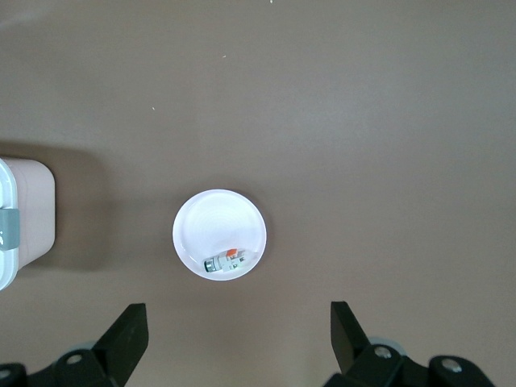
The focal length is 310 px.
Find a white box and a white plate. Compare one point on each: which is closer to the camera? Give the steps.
White box: pixel (24, 218), depth ≈ 51.9 cm
White plate: pixel (214, 222), depth ≈ 62.2 cm
Compare the depths: 51.9 < 62.2
Closer: white box
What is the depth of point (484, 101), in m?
0.58
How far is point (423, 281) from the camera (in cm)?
62.8
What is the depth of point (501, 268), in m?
0.62
